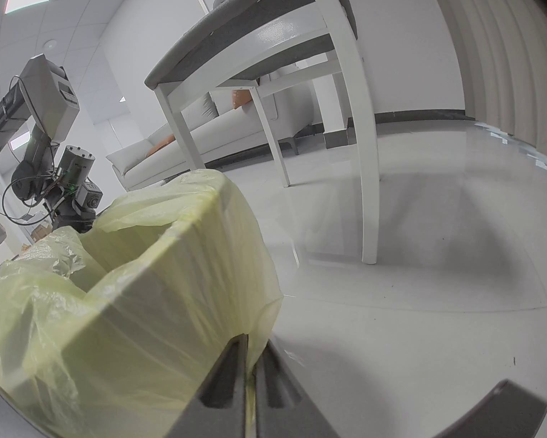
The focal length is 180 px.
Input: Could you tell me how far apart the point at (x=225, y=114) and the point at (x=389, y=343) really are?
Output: Approx. 1.408 m.
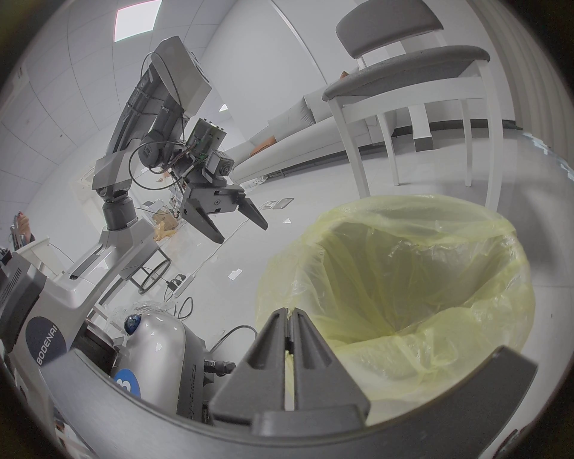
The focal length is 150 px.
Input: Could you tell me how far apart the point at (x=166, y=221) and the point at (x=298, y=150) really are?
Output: Approx. 3.735 m.
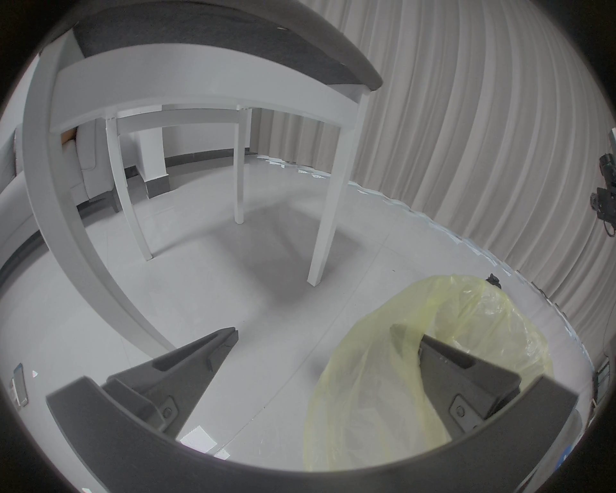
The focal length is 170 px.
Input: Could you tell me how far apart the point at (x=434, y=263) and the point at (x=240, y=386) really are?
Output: Approx. 0.781 m.
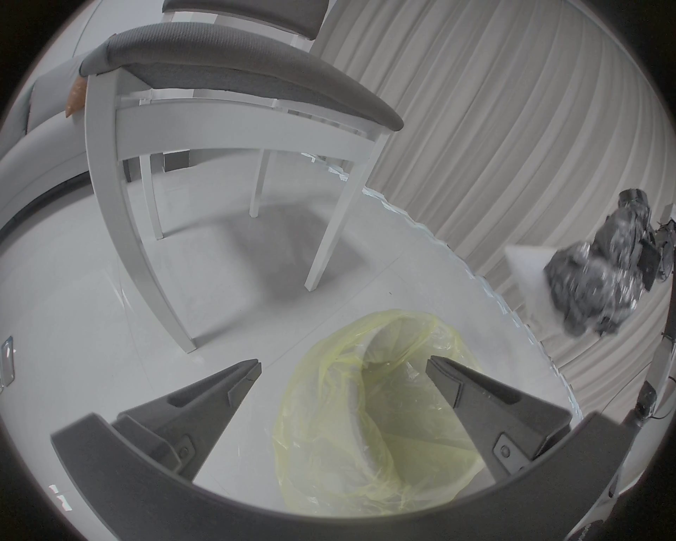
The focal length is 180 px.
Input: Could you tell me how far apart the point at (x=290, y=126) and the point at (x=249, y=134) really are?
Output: Approx. 0.045 m.
